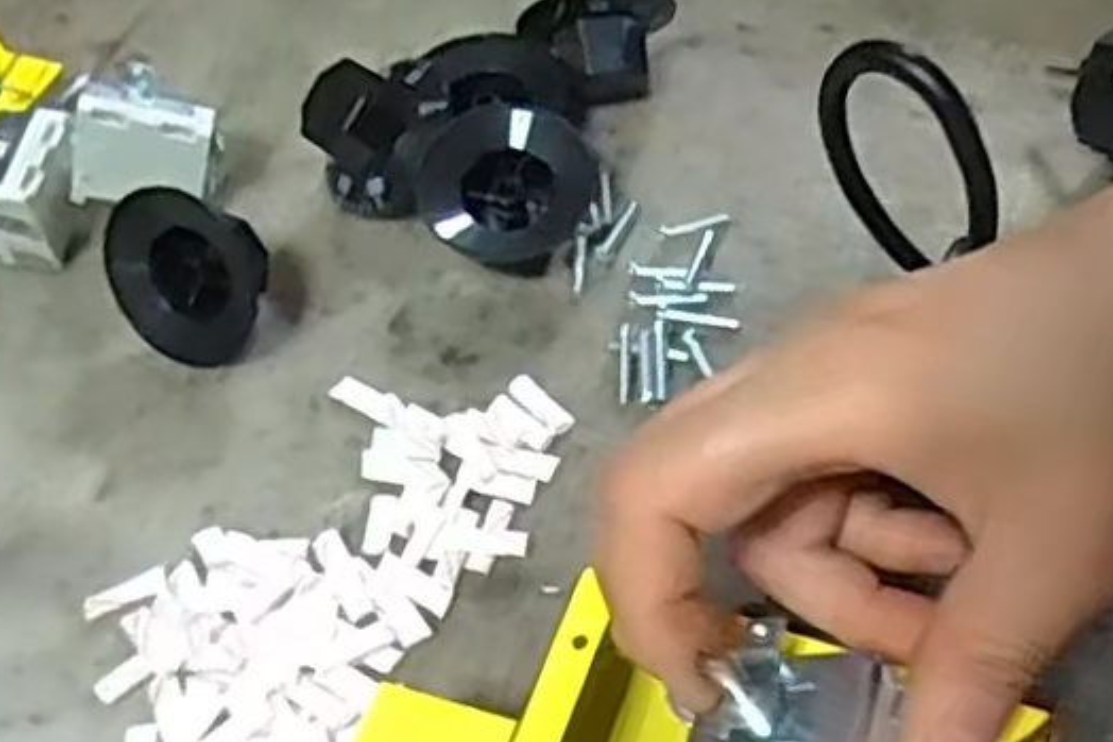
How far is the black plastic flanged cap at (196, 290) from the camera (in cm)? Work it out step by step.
Opposite edges: (185, 191), (185, 368)
True size ≈ 4.9 cm
Size in the image = 368 − 191 = 177 px
Focal length ≈ 1270 px
Depth = focal length × true size / size in the image = 1270 × 4.9 / 177 = 35.2 cm
